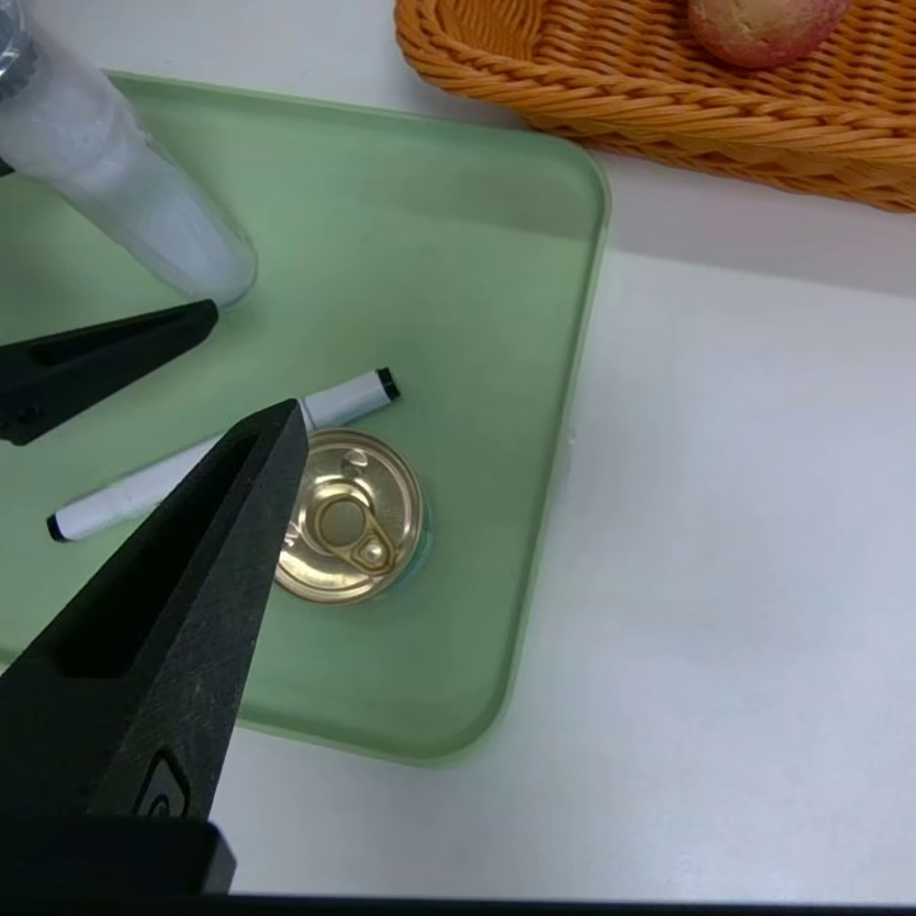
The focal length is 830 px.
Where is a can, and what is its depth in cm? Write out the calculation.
Pixel: (355, 532)
Edges: (338, 603), (379, 440)
Apparent span = √((379 − 338)² + (603 − 440)²) = 168 px
Physical span ≈ 6.2 cm
Distance = focal length × physical span ÷ apparent span = 830 × 6.2 ÷ 168 = 30.6 cm
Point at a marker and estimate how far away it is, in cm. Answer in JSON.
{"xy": [361, 396], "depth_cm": 33.7}
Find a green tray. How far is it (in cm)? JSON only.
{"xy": [423, 220], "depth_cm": 37.0}
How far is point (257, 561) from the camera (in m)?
0.100
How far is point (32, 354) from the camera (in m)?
0.242
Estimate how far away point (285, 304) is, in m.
0.364
